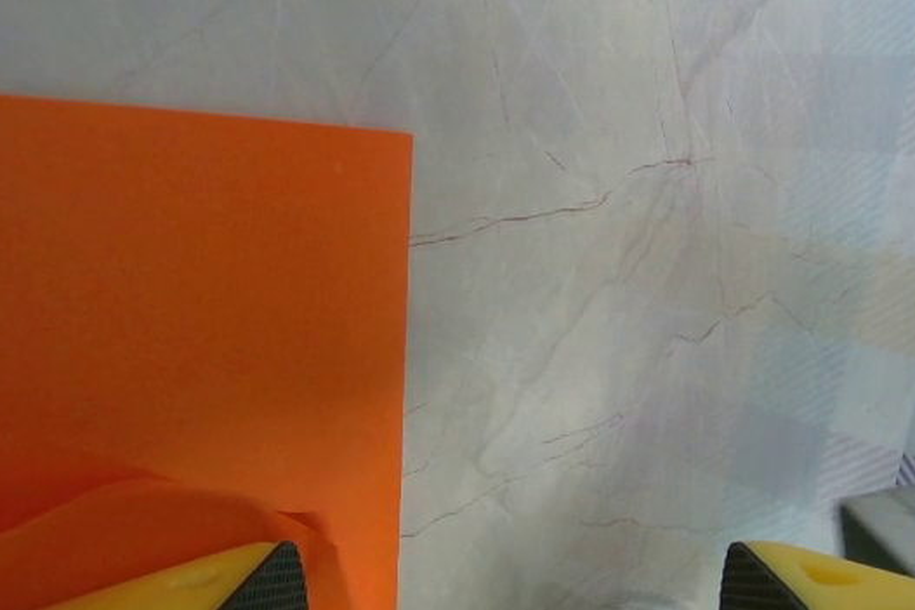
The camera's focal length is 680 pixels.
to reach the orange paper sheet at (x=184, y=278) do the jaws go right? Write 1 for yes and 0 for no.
0
